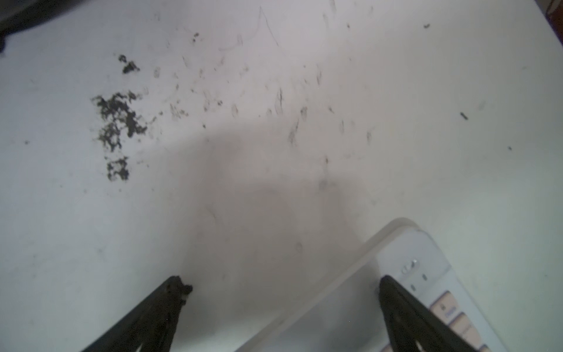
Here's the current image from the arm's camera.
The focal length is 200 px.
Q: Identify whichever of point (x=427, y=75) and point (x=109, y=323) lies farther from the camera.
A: Point (x=427, y=75)
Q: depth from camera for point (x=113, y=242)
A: Around 3.9 in
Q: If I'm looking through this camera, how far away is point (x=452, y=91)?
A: Around 4.8 in
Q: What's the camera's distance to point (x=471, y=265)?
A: Around 4.3 in
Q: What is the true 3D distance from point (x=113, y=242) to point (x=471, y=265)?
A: Around 7.4 in
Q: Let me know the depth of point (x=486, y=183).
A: Around 4.5 in
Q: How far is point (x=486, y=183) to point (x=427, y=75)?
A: Around 2.7 in
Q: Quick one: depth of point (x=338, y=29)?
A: Around 4.9 in
